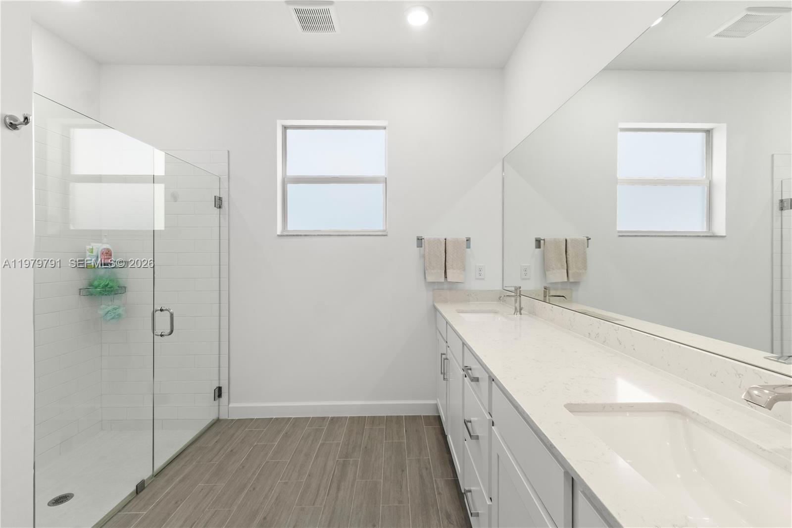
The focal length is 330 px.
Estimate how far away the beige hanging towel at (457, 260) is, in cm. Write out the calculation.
Edges: (455, 237), (455, 282)
Actual size ≈ 36.1 cm
Size in pixels = 282 - 237 = 45 px
Distance = focal length × actual size / size in pixels = 330 × 36.1 / 45 = 264.7 cm
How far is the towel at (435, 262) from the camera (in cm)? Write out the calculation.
Edges: (434, 237), (434, 282)
Actual size ≈ 36.0 cm
Size in pixels = 282 - 237 = 45 px
Distance = focal length × actual size / size in pixels = 330 × 36.0 / 45 = 264.0 cm
